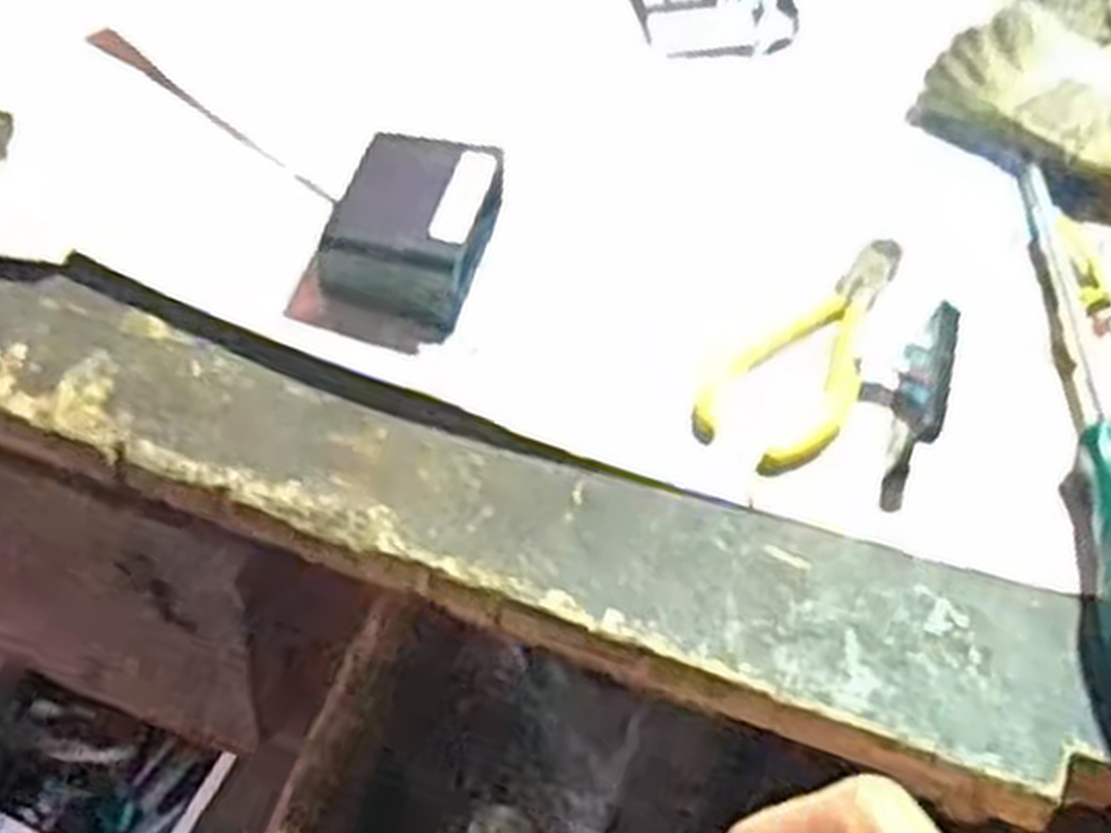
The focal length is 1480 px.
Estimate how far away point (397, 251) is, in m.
0.41
